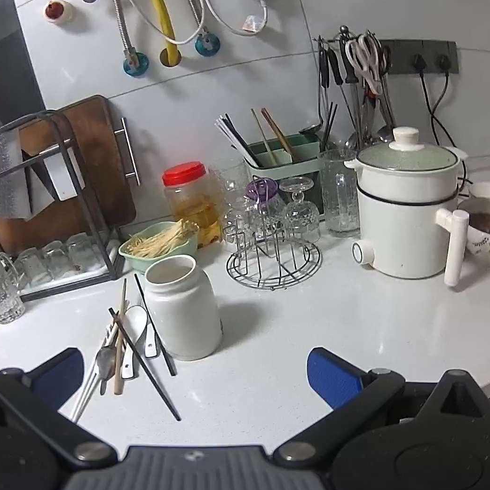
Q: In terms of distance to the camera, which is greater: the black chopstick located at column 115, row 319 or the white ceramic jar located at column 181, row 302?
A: the black chopstick
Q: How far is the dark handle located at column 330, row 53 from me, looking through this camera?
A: 58 centimetres
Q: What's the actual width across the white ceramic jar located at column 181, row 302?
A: 8 centimetres
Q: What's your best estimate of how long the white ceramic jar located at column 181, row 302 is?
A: 14 centimetres
